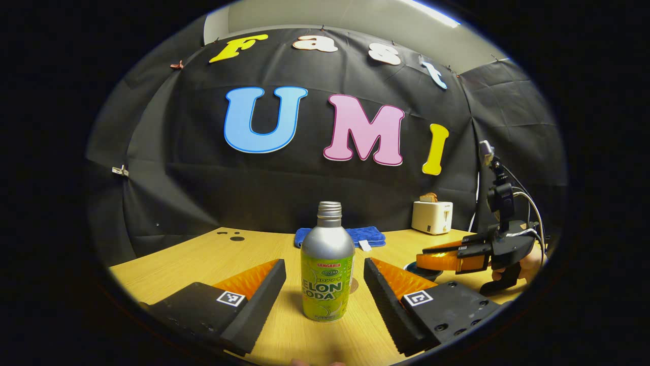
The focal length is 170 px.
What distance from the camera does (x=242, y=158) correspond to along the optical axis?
551 millimetres

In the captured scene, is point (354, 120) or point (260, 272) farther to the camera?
point (354, 120)

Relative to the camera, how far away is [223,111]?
0.523 metres

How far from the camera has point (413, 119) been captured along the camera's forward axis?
25.34 inches

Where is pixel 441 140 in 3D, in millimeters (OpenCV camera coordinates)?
(620, -272, 675)

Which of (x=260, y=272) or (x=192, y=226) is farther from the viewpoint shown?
(x=192, y=226)

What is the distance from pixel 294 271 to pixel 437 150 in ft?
2.809

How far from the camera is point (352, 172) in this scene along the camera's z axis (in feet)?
1.981

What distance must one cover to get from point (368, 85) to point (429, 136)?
1.332ft

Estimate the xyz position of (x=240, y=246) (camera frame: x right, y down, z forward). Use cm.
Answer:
(-25.4, 20.8, 40.7)

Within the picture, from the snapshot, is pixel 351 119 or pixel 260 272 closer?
pixel 260 272

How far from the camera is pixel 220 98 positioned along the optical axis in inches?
20.37

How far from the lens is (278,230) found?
0.588m

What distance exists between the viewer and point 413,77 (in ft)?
2.030

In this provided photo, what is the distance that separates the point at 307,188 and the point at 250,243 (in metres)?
0.295

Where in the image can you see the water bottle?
(327,269)

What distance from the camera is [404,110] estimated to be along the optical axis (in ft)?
2.059

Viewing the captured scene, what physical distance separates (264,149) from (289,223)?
327mm
